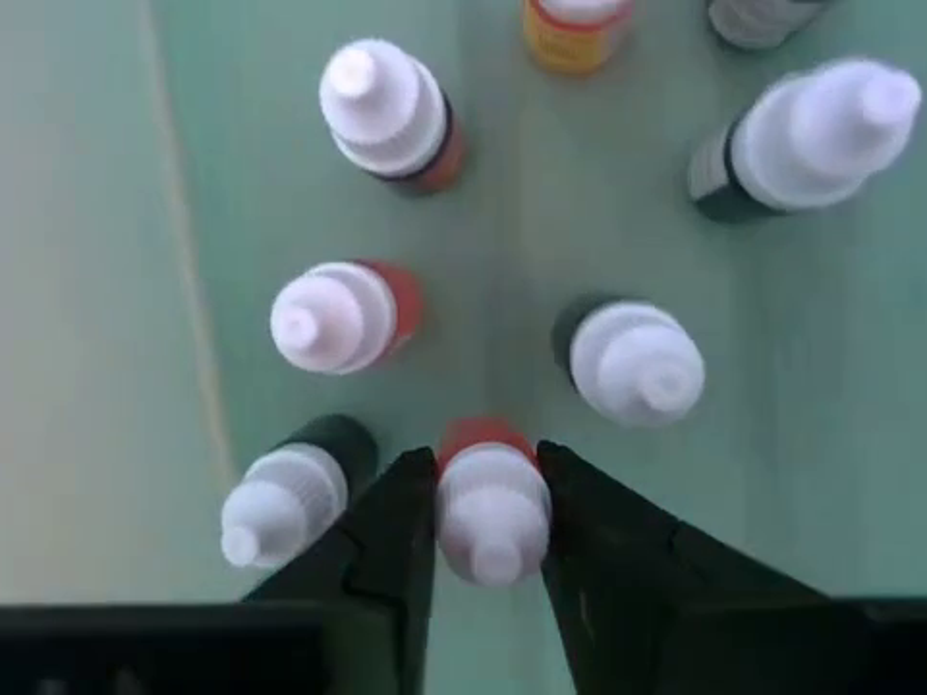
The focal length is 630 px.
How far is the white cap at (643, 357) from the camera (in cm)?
8.5
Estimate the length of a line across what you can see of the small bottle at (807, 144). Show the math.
Actual span ≈ 1.8 cm
Endpoints: (764, 91), (849, 197)
Span in the image = √((849 − 764)² + (197 − 91)²) = 136 px
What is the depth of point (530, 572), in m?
0.080
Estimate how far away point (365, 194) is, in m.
0.124
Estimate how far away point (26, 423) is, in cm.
14.4
